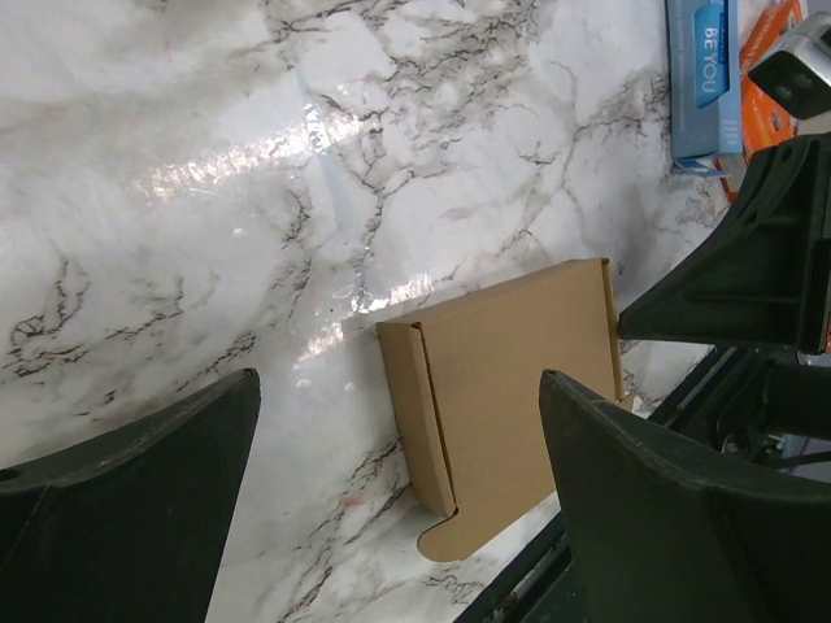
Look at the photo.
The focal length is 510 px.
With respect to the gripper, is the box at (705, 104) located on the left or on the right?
right
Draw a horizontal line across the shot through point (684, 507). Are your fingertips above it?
yes
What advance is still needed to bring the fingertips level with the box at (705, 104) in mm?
249
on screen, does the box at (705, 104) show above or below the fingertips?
above
